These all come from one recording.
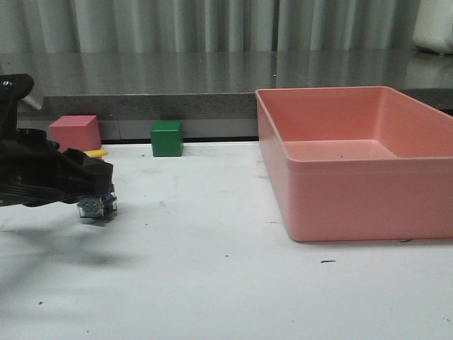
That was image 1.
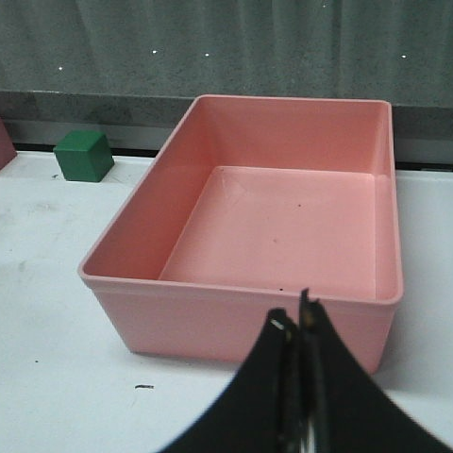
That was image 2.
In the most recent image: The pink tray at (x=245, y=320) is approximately 238 millimetres in width.
